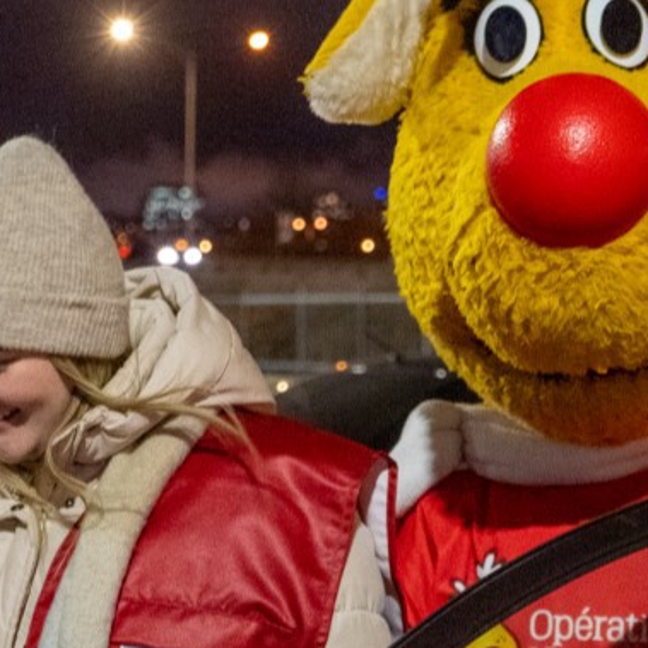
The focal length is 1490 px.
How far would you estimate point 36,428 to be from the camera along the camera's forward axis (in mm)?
1946

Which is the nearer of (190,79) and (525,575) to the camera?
(525,575)

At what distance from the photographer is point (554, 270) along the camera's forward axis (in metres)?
1.97

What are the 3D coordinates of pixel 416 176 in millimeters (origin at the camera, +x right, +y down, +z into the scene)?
(137, -218, 2226)

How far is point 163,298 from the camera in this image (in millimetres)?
2127

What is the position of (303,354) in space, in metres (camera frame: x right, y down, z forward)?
(-0.35, 0.53, 25.28)

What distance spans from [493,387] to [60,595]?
746mm

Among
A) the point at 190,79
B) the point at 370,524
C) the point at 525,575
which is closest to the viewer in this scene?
the point at 525,575

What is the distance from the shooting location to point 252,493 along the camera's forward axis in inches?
73.7

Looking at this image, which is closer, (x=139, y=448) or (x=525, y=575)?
(x=525, y=575)

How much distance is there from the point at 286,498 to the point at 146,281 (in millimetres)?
453

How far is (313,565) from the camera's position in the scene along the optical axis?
181cm

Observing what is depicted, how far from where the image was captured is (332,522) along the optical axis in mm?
1843

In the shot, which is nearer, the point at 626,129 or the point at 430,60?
the point at 626,129

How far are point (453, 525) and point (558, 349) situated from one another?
33 cm

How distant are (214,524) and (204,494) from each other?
52 millimetres

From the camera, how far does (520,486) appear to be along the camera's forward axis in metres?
2.22

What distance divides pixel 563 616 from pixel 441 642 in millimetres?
501

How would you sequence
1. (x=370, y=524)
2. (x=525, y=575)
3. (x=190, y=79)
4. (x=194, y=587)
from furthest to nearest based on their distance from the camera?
1. (x=190, y=79)
2. (x=370, y=524)
3. (x=194, y=587)
4. (x=525, y=575)

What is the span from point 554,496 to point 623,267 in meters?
0.40

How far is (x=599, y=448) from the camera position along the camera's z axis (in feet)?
7.09

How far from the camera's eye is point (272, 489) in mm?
1870

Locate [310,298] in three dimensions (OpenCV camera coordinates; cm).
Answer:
(-23, -43, 2513)
